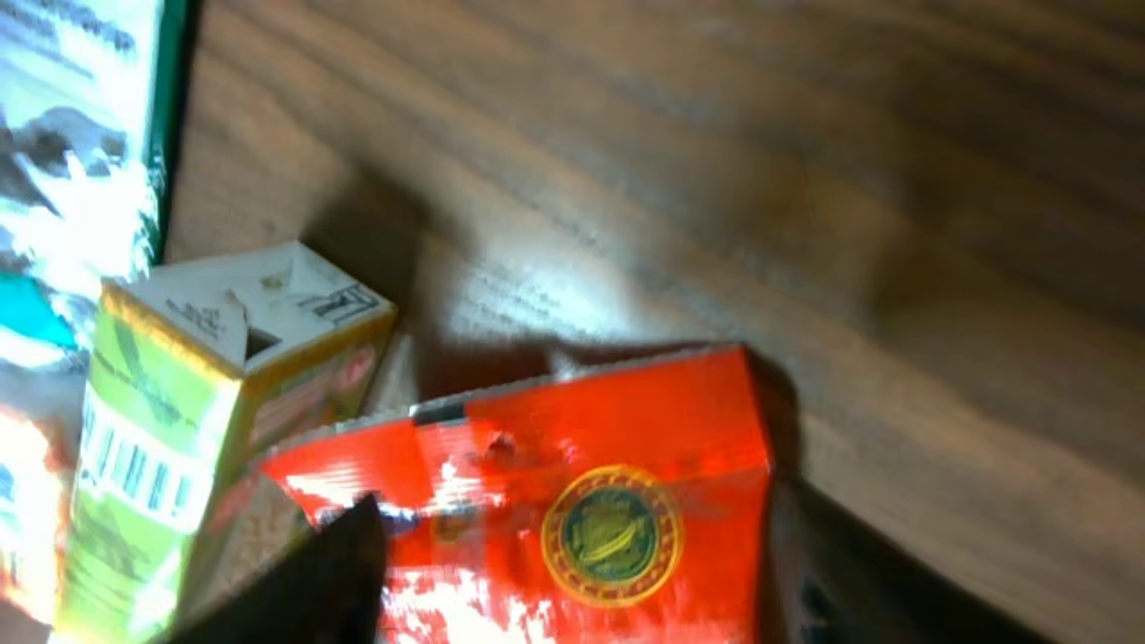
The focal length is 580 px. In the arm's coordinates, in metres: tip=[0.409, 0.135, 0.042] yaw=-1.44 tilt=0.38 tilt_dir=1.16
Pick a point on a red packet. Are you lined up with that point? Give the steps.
Red packet: pixel (569, 491)
Spot straight below the gripper: (608, 461)
Error right in the image ≈ -0.007 m
Error up in the image ≈ -0.006 m
Image right, in the arm's axes = (cos(yaw), sin(yaw)) = (cos(-1.44), sin(-1.44)) = (0.130, -0.991)
Image up, in the arm's axes = (-sin(yaw), cos(yaw)) = (0.991, 0.130)
Move = error right * image right + error up * image up = -0.007 * (0.130, -0.991) + (-0.006) * (0.991, 0.130) = (-0.007, 0.006) m
Target = tip + move = (0.409, 0.135) + (-0.007, 0.006) = (0.402, 0.141) m
Length of the move = sqrt((-0.007)^2 + 0.006^2) = 0.009 m
Lined up (within 0.02 m)? 0.009 < 0.02, so yes
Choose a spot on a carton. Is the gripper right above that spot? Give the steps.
Carton: pixel (240, 340)
Spot straight below the gripper: (608, 461)
Error right in the image ≈ -0.073 m
Error up in the image ≈ 0.024 m
Image right, in the arm's axes = (cos(yaw), sin(yaw)) = (cos(-1.44), sin(-1.44)) = (0.130, -0.991)
Image up, in the arm's axes = (-sin(yaw), cos(yaw)) = (0.991, 0.130)
Move = error right * image right + error up * image up = -0.073 * (0.130, -0.991) + 0.024 * (0.991, 0.130) = (0.014, 0.075) m
Target = tip + move = (0.409, 0.135) + (0.014, 0.075) = (0.423, 0.210) m
Length of the move = sqrt(0.014^2 + 0.075^2) = 0.076 m
Lined up (within 0.02 m)? 0.076 >= 0.02, so no
